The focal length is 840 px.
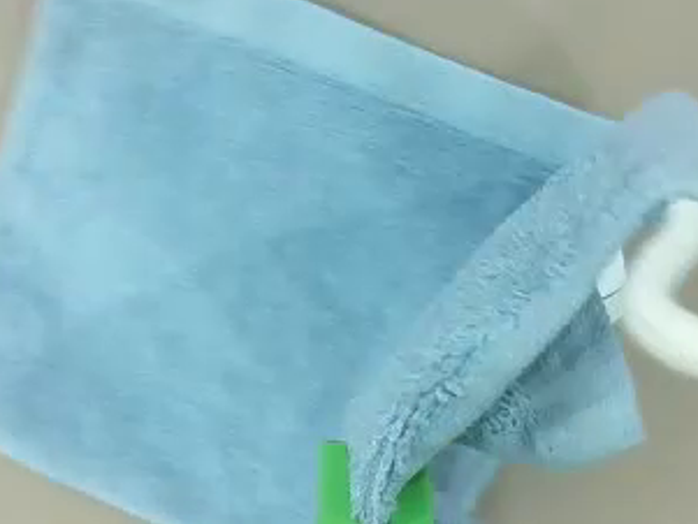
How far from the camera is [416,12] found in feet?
0.833

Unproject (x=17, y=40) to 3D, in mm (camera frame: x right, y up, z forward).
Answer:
(-109, 72, 255)

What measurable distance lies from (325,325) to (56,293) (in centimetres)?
9.1

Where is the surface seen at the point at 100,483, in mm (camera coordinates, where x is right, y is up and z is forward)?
(-89, -79, 285)

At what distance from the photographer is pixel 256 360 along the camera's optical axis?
0.275 metres

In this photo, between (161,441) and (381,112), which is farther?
(161,441)

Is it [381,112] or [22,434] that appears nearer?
[381,112]

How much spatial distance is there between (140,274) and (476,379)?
0.153 metres

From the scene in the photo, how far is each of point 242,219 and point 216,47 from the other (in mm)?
55

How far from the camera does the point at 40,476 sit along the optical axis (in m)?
0.286

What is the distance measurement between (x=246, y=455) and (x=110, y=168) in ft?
0.349

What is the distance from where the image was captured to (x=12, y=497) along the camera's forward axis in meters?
0.288

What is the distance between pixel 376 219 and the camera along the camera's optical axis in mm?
265

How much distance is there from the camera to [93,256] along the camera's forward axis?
10.57 inches

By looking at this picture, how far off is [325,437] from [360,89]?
0.114 m

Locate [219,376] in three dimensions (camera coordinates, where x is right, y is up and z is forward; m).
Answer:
(-0.043, -0.038, 0.276)

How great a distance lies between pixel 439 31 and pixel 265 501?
6.64 inches

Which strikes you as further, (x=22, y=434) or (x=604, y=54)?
(x=22, y=434)

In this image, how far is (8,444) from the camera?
28.3 centimetres

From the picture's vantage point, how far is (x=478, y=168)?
261 millimetres

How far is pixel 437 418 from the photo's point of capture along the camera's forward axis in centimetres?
14.7
